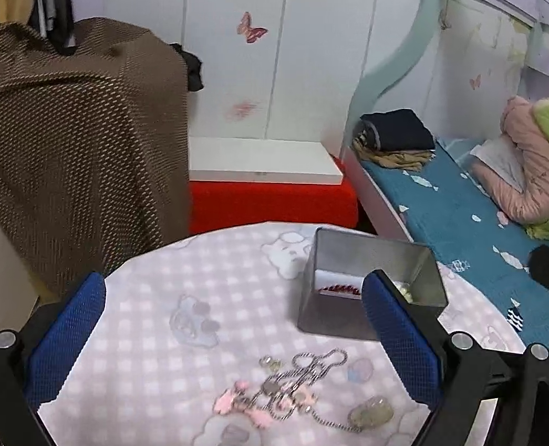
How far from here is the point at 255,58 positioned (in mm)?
1200

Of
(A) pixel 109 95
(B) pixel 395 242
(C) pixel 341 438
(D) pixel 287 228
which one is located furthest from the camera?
(A) pixel 109 95

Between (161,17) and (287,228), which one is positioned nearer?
(287,228)

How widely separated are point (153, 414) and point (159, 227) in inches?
20.18

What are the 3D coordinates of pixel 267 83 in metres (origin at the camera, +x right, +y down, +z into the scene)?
(-0.022, -0.585, 1.277)

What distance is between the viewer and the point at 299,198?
1.24 metres

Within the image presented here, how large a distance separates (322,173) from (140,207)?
774 millimetres

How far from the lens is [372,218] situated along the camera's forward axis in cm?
122.8

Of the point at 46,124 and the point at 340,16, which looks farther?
the point at 340,16

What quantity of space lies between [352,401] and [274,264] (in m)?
0.19

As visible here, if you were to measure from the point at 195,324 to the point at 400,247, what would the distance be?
239mm

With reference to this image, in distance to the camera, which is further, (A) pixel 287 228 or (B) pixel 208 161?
(B) pixel 208 161

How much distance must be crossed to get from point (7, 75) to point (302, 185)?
104.2 cm

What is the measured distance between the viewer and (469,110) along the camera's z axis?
147.5cm

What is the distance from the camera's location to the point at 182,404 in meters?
0.24

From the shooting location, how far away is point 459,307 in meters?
0.36

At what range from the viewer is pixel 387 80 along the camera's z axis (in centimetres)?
131.1

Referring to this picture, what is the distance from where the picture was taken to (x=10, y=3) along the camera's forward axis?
0.50 meters

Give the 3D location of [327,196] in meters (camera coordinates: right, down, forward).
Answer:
(0.208, -0.100, 1.253)

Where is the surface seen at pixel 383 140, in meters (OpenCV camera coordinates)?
(0.445, -0.317, 1.215)

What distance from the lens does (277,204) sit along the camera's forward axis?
123.6cm

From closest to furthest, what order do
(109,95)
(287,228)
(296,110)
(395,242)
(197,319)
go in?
1. (197,319)
2. (395,242)
3. (287,228)
4. (109,95)
5. (296,110)

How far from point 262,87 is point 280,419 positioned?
1280mm
